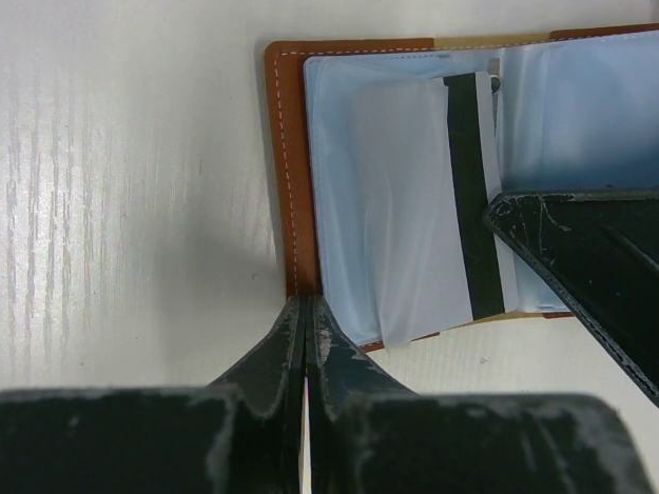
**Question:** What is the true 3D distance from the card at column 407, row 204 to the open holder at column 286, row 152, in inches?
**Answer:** 1.7 in.

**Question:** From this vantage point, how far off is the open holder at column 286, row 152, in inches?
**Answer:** 5.4 in.

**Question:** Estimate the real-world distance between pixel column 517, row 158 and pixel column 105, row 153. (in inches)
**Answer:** 5.2 in.

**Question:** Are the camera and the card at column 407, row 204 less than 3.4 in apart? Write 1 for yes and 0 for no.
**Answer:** 0

